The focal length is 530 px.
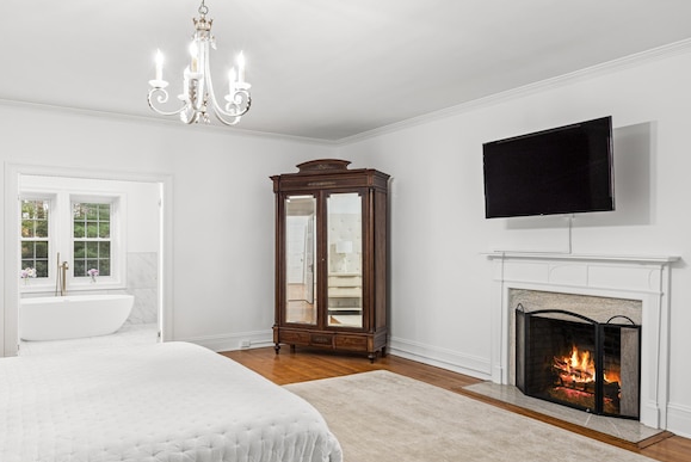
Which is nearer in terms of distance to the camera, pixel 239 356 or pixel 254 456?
pixel 254 456

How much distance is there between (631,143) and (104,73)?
3867mm

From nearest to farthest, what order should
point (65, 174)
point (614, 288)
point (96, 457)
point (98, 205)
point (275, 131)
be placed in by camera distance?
point (96, 457)
point (614, 288)
point (65, 174)
point (275, 131)
point (98, 205)

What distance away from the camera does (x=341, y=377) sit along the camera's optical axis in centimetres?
469

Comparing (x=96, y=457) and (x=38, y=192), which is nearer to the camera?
(x=96, y=457)

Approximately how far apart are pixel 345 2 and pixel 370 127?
9.95 ft

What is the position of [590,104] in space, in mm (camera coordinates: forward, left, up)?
(3970, -1821, 941)

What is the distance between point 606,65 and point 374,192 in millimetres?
2448

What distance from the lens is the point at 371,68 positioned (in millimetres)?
3917

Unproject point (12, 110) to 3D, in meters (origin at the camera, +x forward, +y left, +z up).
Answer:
(4.77, 3.03, 1.09)

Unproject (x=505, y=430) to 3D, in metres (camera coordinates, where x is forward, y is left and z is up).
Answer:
(3.37, -1.02, -1.27)

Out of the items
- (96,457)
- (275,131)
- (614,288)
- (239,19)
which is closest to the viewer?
(96,457)

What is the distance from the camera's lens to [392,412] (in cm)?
370

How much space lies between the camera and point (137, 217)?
788 centimetres

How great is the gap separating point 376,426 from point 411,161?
117 inches

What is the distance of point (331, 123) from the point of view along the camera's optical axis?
18.7ft

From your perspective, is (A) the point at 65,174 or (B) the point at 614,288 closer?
(B) the point at 614,288

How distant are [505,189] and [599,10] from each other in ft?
5.38

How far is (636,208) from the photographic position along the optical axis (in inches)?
144

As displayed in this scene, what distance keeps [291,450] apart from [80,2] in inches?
99.5

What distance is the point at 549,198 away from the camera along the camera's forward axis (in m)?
3.95

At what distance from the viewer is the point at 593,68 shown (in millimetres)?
3864

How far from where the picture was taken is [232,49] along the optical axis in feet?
11.5
